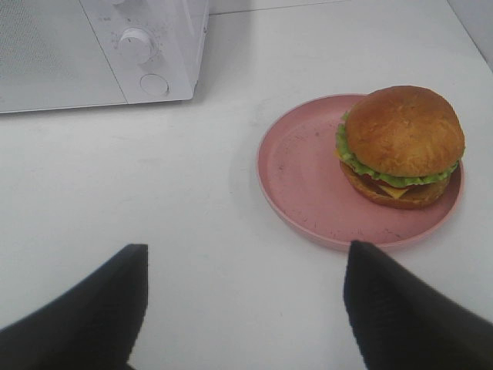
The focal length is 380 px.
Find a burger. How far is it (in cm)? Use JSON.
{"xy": [399, 139], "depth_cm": 33.3}
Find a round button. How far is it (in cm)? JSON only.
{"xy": [155, 85], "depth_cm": 50.2}
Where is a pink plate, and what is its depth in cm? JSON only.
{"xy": [305, 186], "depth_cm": 42.0}
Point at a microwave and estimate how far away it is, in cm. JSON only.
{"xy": [72, 53], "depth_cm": 46.9}
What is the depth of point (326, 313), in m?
0.338
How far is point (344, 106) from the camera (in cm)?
47.1
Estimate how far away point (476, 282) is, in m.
0.341
